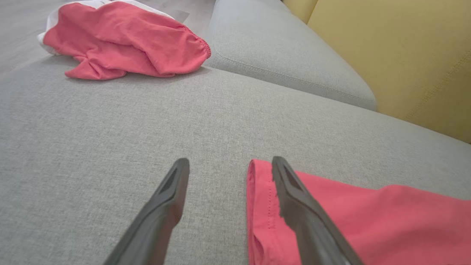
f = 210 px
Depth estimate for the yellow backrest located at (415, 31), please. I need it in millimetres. around 607mm
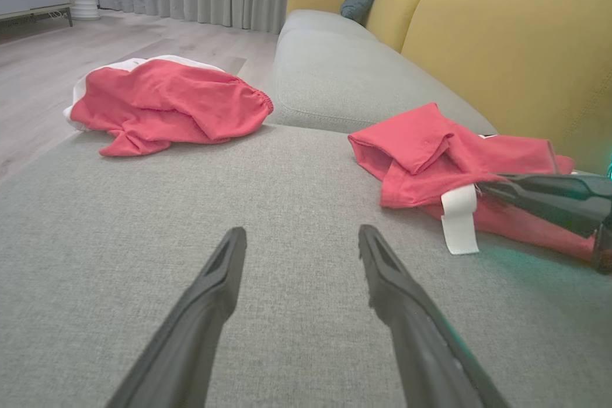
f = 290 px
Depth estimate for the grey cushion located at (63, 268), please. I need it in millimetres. around 184mm
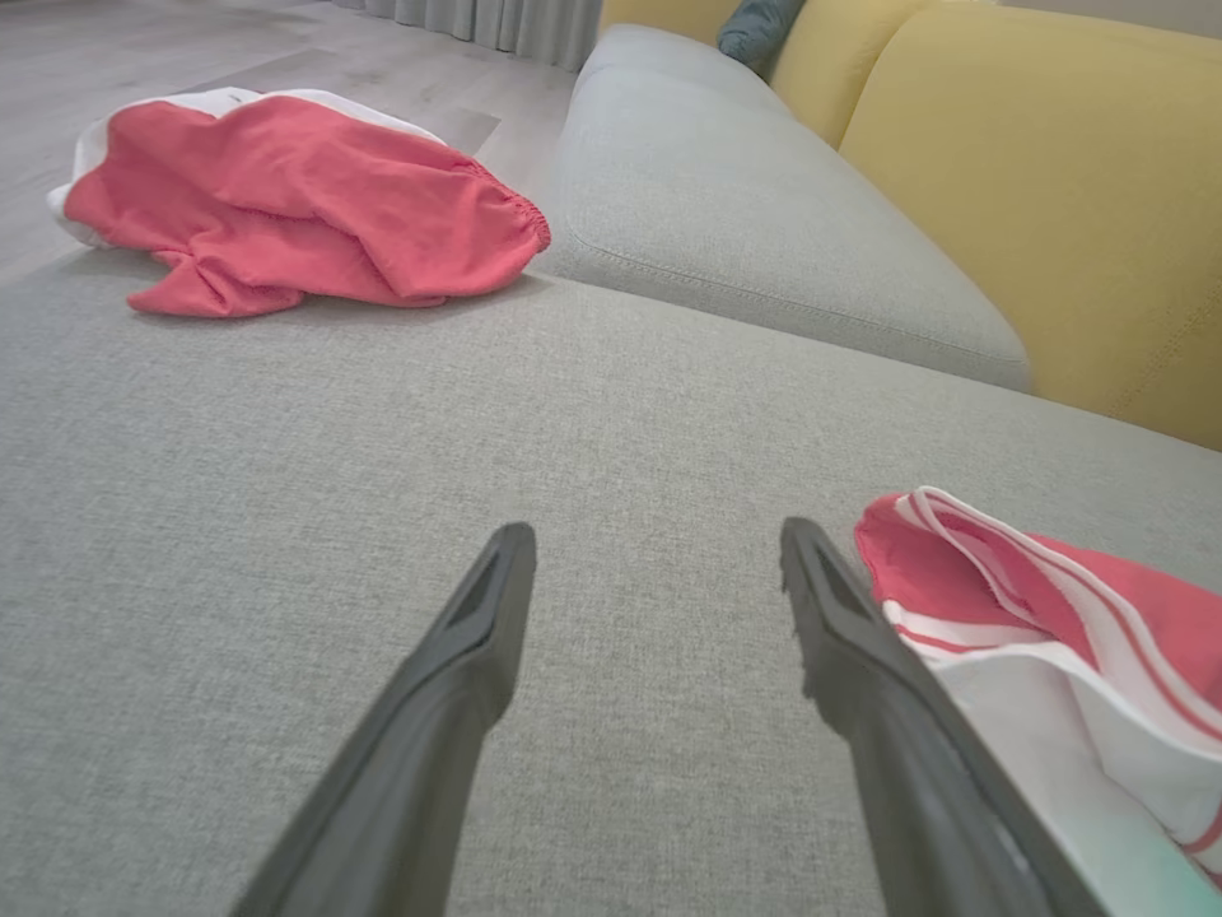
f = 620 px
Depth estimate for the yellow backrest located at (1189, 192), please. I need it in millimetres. around 581mm
